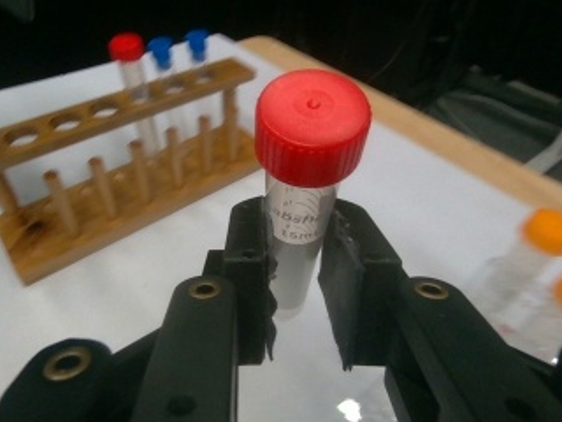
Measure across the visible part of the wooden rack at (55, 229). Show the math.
Physical size ≈ 10.4 cm
Edge pixels: (94, 100), (136, 228)
Size in the image = √((136 − 94)² + (228 − 100)²) = 135 px
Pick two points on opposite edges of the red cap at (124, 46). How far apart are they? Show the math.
Physical size ≈ 2.2 cm
Edge pixels: (109, 46), (143, 46)
Size in the image = 143 − 109 = 34 px
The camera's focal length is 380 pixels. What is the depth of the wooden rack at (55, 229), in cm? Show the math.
Depth = focal length × physical size ÷ size in the image = 380 × 10.4 ÷ 135 = 29.3 cm
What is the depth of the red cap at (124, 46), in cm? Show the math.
Depth = focal length × physical size ÷ size in the image = 380 × 2.2 ÷ 34 = 24.6 cm
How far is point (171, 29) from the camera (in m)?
1.294
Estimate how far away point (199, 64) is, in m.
0.315
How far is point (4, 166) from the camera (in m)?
0.243
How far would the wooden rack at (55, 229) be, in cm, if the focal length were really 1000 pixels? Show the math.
Depth = focal length × physical size ÷ size in the image = 1000 × 10.4 ÷ 135 = 77.0 cm
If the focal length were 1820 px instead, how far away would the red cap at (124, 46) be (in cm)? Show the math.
Depth = focal length × physical size ÷ size in the image = 1820 × 2.2 ÷ 34 = 117.8 cm
